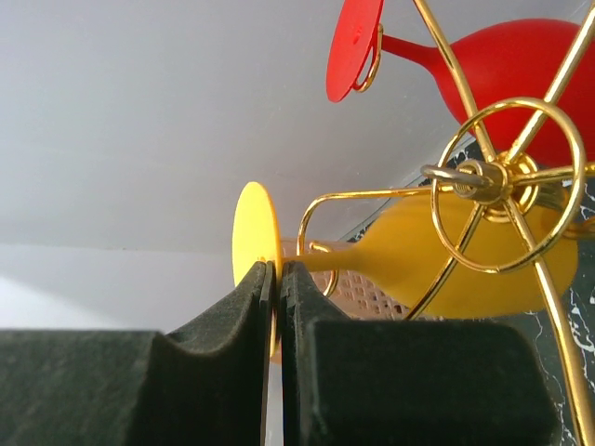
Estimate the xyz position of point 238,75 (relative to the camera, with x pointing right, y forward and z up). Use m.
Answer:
(-0.077, 0.467, 0.193)

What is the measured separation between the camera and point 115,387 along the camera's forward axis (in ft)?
0.103

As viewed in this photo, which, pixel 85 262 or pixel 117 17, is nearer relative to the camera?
pixel 117 17

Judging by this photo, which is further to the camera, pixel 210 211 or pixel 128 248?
pixel 128 248

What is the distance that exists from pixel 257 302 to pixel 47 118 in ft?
1.861

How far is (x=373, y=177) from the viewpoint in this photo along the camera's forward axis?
2.270ft

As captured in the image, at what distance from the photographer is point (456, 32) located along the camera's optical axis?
419mm

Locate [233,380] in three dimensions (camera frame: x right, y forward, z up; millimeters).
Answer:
(-11, 63, -27)

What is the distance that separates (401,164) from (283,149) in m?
0.215

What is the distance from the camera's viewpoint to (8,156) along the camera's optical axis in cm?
58.7

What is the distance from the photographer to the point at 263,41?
422 millimetres

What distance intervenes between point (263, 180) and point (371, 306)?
0.999 ft

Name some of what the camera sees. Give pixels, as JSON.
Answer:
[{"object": "gold wine glass rack", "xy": [508, 177]}, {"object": "yellow wine glass", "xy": [391, 255]}, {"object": "red glass", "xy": [508, 55]}]

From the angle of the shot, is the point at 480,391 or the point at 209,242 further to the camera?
the point at 209,242

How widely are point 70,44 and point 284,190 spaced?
1.371 ft

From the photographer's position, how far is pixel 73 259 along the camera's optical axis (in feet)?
2.889

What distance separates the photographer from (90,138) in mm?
560

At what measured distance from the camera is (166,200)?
0.740 metres
